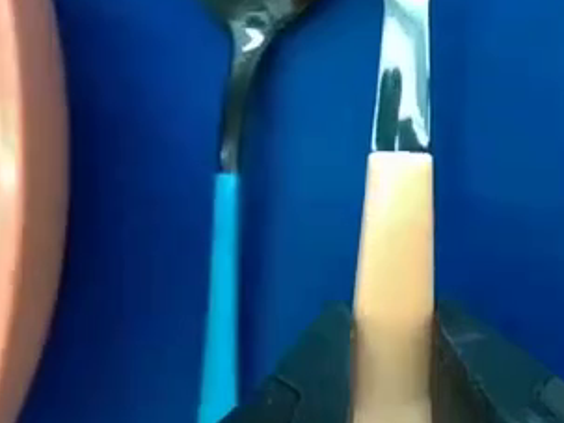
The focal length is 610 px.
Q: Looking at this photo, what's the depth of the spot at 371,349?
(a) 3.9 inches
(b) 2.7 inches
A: (a)
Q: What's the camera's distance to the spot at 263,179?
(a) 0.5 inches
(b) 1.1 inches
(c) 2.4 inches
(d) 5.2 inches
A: (d)
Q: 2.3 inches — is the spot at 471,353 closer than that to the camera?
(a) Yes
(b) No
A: (b)
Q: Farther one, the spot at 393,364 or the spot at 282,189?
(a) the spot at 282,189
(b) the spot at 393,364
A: (a)
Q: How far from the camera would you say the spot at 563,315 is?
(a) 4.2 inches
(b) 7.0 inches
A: (a)
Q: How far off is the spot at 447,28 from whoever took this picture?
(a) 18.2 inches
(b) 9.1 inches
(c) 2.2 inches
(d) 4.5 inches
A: (d)
